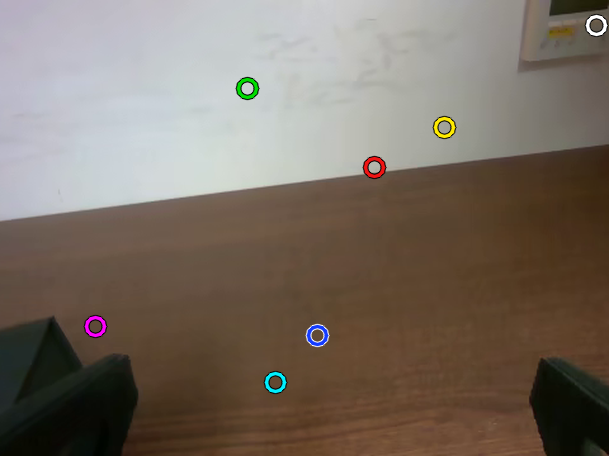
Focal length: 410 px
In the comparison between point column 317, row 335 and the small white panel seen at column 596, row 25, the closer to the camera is point column 317, row 335.
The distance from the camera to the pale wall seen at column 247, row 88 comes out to 22.3 in.
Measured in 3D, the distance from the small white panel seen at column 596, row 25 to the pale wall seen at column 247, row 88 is 18.6 in.
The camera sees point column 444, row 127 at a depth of 23.6 in.
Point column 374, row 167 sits 24.8 in from the camera.
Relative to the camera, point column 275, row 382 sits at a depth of 12.2 in.
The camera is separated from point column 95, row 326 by 15.6 in.
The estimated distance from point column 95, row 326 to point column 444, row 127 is 20.2 in.
